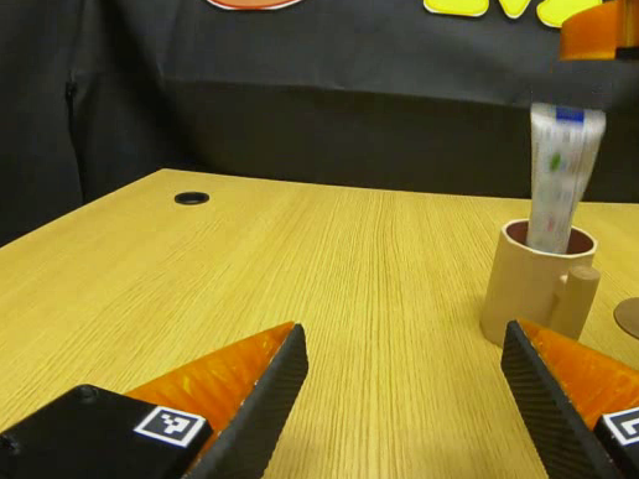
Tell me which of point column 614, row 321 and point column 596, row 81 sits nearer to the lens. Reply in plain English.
Point column 614, row 321 is closest.
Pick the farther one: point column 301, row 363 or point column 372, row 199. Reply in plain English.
My answer is point column 372, row 199.
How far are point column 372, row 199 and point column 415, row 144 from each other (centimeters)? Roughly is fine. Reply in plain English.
12 centimetres or so.
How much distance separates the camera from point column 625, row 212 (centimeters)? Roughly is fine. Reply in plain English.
Somewhere near 52 centimetres.
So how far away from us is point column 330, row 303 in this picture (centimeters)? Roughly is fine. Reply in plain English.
It's 32 centimetres away.
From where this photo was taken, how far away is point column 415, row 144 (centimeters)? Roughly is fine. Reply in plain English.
It's about 59 centimetres away.
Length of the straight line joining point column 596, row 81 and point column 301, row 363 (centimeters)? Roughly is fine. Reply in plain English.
About 66 centimetres apart.
